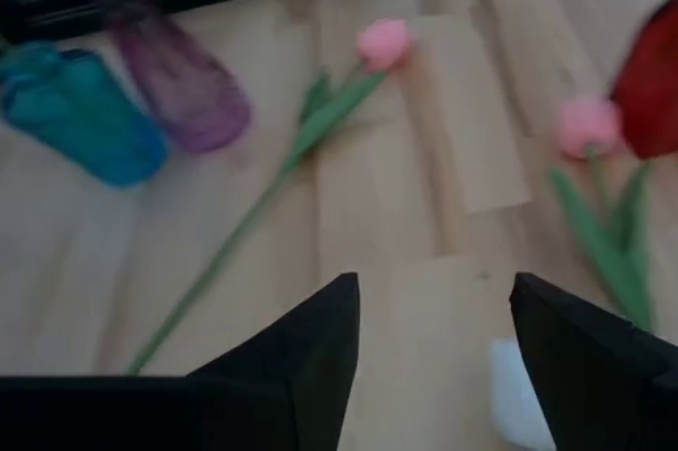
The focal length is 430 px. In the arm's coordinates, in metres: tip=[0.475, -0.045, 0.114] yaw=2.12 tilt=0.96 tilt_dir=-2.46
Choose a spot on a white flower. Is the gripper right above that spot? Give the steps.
White flower: at (514, 398)
Going straight down, the gripper lands at: (469, 388)
Error right in the picture ≈ 0.021 m
Error up in the picture ≈ -0.006 m
Picture right, in the arm's axes = (cos(yaw), sin(yaw)) = (cos(2.12), sin(2.12)) = (-0.522, 0.853)
Picture up, in the arm's axes = (-sin(yaw), cos(yaw)) = (-0.853, -0.522)
Move = error right × picture right + error up × picture up = 0.021 × (-0.522, 0.853) + (-0.006) × (-0.853, -0.522) = (-0.006, 0.021) m
Target = tip + move = (0.475, -0.045) + (-0.006, 0.021) = (0.469, -0.024) m
Distance to move = √((-0.006)² + 0.021²) = 0.022 m
Lined up (within 0.02 m)? 0.022 ≥ 0.02, so no
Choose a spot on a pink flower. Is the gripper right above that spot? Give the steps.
Pink flower: at (587, 123)
Going straight down, the gripper lands at: (469, 388)
Error right in the picture ≈ 0.083 m
Error up in the picture ≈ 0.137 m
Picture right, in the arm's axes = (cos(yaw), sin(yaw)) = (cos(2.12), sin(2.12)) = (-0.522, 0.853)
Picture up, in the arm's axes = (-sin(yaw), cos(yaw)) = (-0.853, -0.522)
Move = error right × picture right + error up × picture up = 0.083 × (-0.522, 0.853) + 0.137 × (-0.853, -0.522) = (-0.160, -0.001) m
Target = tip + move = (0.475, -0.045) + (-0.160, -0.001) = (0.315, -0.046) m
Distance to move = √((-0.160)² + (-0.001)²) = 0.160 m
Lined up (within 0.02 m)? 0.160 ≥ 0.02, so no
